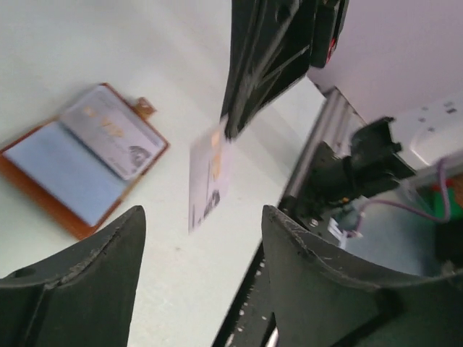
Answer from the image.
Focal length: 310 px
After a pan to centre the card holder seen at 22,180 that goes twice as far as needed, on which side of centre does the card holder seen at 22,180 end up, right or left? Answer: right
Which side of the white VIP card seen at 101,121 do I nudge, right or left, so it ends up farther from the middle of the image? Answer: right
Would the card holder seen at 22,180 sit on the left once the photo is rotated through 180 degrees? Answer: no
